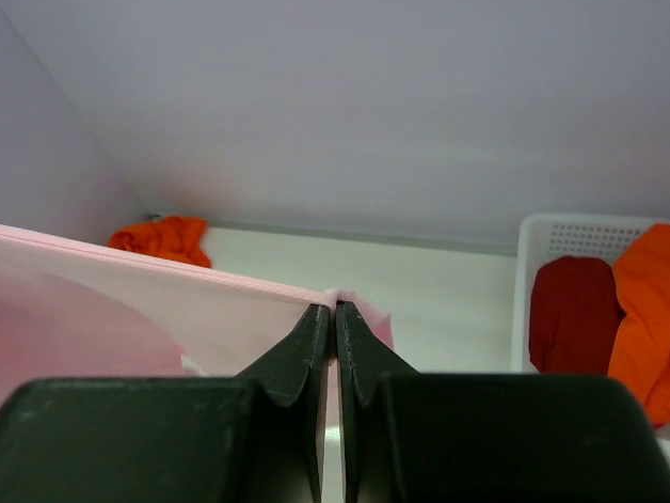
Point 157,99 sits 30.5 inches from the camera.
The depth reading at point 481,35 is 20.9 inches.
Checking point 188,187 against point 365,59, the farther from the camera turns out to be point 188,187.
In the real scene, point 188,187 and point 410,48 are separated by 23.2 inches, point to point.
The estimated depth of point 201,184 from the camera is 36.3 inches.
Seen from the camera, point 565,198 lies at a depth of 26.6 inches.
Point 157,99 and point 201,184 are 8.0 inches apart.
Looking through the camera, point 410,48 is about 22.5 inches away.
